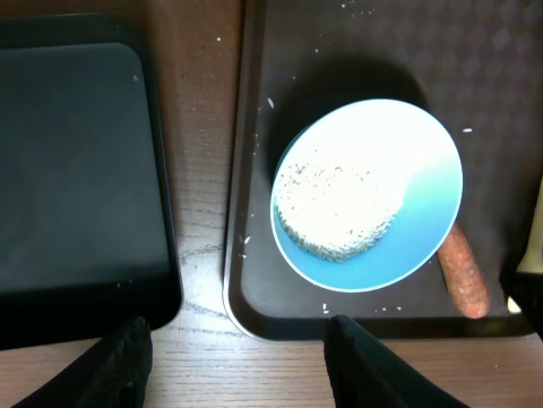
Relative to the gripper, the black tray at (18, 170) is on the left.
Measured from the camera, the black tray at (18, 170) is 23.3 cm away.
